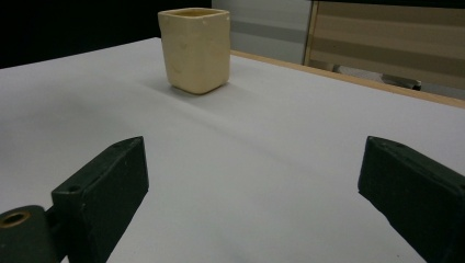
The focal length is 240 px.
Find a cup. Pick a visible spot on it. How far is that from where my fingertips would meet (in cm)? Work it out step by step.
Where the fingertips would meet: pixel (250, 145), depth ~ 11.2 cm
Cup: pixel (195, 49), depth ~ 31.6 cm
Ahead = object depth - fingertip depth = 31.6 - 11.2 = 20.4 cm
Right of the fingertips ~ -5.7 cm
Down from the fingertips ~ -11.5 cm
Distance = sqrt(ahead**2 + right**2 + down**2) = sqrt(20.4**2 + (-5.7)**2 + (-11.5)**2) = 24.1 cm
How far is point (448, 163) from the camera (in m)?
0.229
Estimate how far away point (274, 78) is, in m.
0.420
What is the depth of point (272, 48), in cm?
160.5
